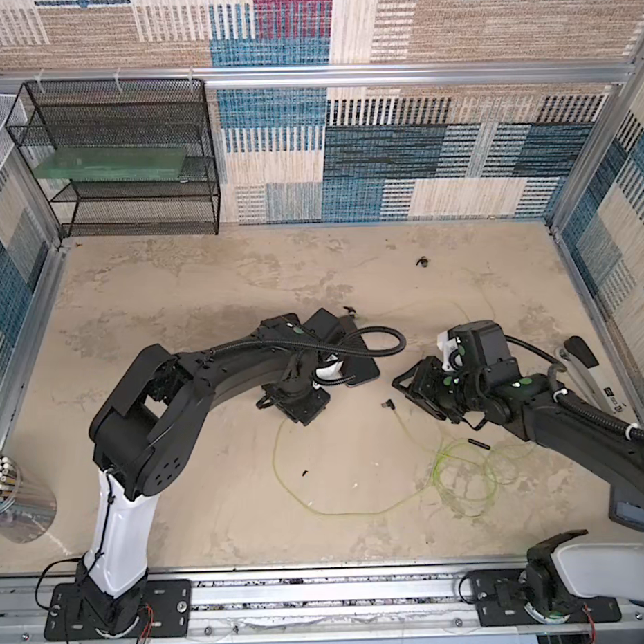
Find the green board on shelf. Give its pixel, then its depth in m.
(51, 163), 1.031 m
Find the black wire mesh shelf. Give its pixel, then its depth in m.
(122, 157), 1.083 m
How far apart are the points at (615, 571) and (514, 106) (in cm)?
82.3
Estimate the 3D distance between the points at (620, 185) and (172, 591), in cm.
108.2
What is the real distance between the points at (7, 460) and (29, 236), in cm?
61.0
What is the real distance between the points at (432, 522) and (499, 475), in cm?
14.2
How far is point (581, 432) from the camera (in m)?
0.56
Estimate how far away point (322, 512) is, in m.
0.83
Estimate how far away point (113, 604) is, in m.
0.63
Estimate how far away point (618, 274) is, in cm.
106.0
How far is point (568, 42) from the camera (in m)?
0.94
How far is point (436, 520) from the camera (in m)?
0.83
